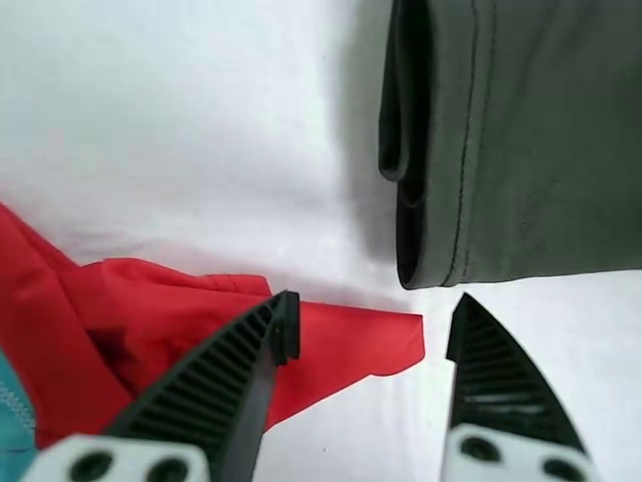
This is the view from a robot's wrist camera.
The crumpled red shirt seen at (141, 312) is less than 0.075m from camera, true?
No
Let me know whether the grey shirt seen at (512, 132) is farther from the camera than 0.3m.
No
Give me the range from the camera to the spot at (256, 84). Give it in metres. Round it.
0.15m
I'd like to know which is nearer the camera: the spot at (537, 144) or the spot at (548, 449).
The spot at (548, 449)
